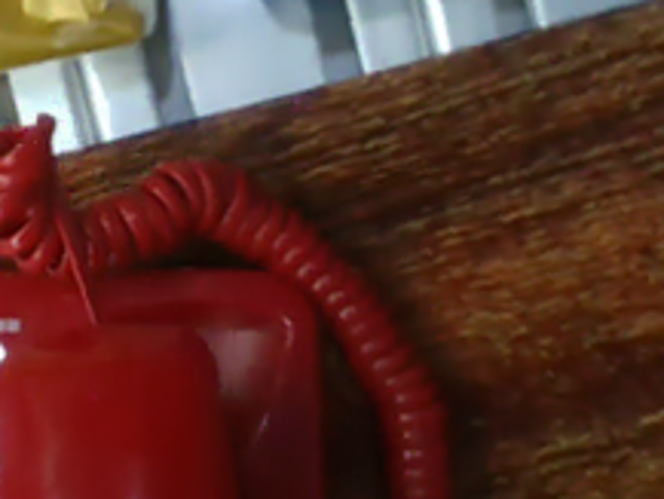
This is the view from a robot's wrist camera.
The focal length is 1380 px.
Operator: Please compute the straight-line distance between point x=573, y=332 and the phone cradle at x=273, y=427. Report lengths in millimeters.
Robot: 76 mm
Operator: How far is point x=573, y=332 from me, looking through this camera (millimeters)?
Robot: 326 mm
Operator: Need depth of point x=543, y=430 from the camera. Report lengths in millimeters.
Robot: 327 mm
